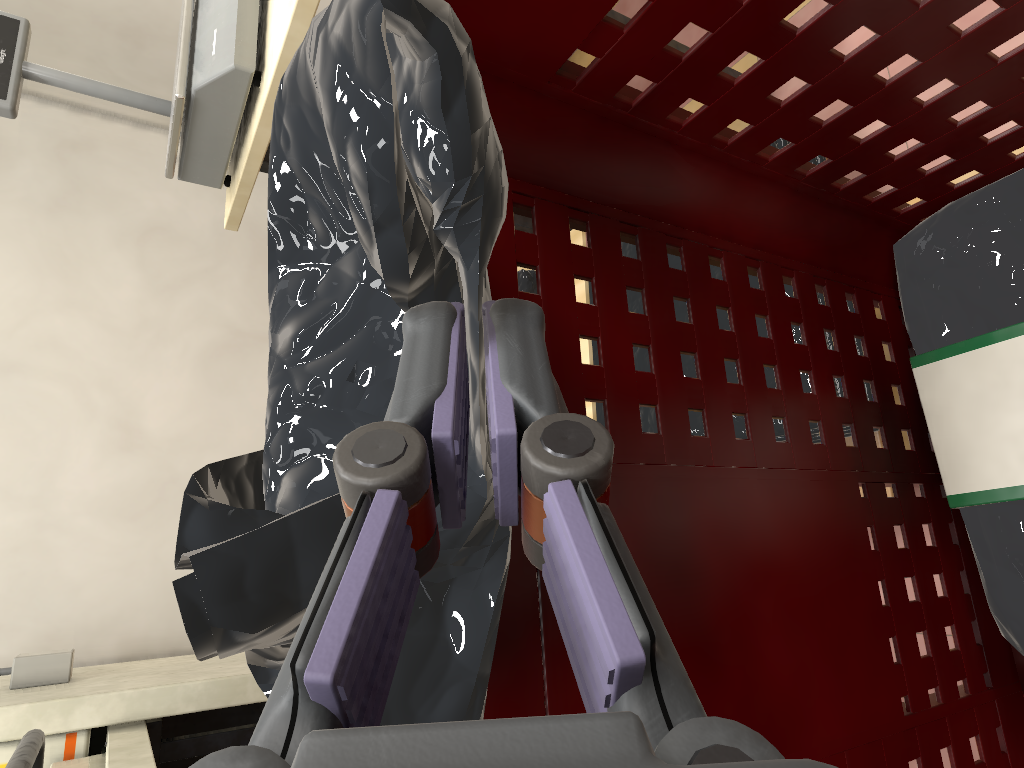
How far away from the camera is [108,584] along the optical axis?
232.5cm

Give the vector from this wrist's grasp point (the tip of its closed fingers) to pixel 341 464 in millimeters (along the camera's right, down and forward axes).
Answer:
(-19, 13, -38)

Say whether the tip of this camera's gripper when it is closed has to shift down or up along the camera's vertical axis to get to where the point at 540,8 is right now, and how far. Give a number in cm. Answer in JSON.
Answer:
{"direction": "up", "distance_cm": 11.3}

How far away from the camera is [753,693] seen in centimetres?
23.7

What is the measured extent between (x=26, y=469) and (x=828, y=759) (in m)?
2.758

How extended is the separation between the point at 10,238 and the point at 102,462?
926 mm

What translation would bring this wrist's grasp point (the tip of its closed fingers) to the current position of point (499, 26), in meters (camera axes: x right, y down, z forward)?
(0.004, -0.111, 0.064)

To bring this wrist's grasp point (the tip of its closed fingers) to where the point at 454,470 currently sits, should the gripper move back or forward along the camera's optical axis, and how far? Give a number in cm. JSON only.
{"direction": "back", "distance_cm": 2.6}

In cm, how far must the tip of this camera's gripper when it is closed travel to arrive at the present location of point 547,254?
11.8

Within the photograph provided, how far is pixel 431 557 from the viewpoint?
11.2cm

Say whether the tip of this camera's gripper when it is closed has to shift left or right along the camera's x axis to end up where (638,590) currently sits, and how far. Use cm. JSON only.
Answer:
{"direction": "right", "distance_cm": 2.5}

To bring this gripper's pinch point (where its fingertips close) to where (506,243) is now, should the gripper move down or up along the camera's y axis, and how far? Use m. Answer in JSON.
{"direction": "up", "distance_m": 0.051}

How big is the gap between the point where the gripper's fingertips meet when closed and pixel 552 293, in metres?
0.109

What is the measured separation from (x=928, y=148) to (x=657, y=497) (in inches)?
7.65

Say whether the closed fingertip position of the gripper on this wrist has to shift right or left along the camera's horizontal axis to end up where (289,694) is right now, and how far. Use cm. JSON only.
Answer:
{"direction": "left", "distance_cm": 1.9}

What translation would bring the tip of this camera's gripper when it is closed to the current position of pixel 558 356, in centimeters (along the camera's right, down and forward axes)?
(2.4, -1.0, 9.5)

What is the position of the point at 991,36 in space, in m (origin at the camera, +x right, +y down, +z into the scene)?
(0.161, -0.117, 0.216)

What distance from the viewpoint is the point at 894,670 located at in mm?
283

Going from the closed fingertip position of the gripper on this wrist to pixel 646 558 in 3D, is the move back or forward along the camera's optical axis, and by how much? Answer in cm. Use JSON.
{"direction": "forward", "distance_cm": 9.2}

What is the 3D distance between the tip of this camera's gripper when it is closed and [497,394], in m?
0.023
